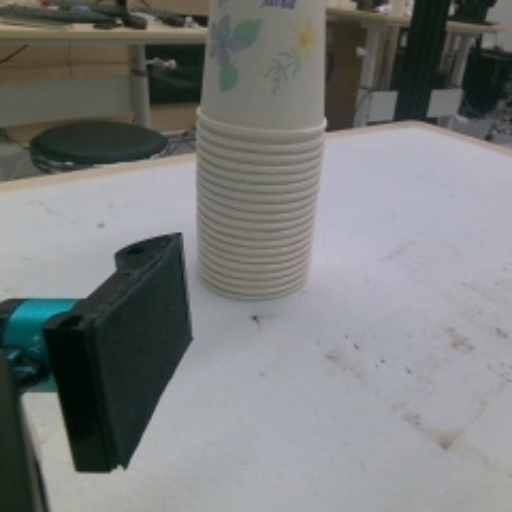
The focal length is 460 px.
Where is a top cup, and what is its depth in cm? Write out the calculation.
Pixel: (263, 75)
Edge pixels: (206, 62), (324, 65)
Apparent size = sqrt((324 - 206)**2 + (65 - 62)**2) = 118 px
True size ~ 5.8 cm
Distance from the camera = focal length * true size / apparent size = 460 * 5.8 / 118 = 22.6 cm
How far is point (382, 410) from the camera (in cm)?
21.5
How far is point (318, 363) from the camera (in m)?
0.238
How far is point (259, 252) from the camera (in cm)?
26.3
